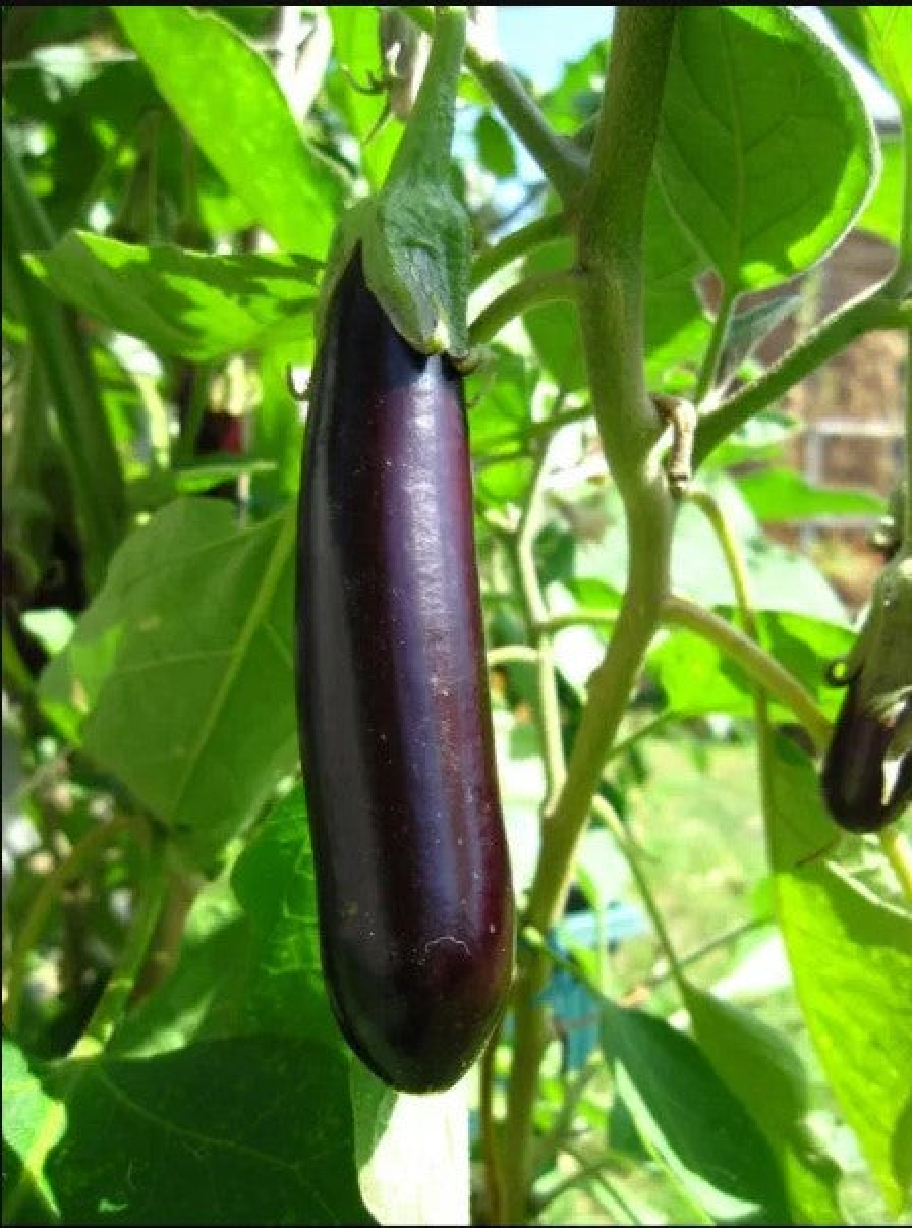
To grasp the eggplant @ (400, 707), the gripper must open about 4.1 cm.
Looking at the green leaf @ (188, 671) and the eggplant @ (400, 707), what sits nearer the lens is the eggplant.
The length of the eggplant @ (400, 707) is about 18.8 cm.
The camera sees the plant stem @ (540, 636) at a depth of 84.0 cm.
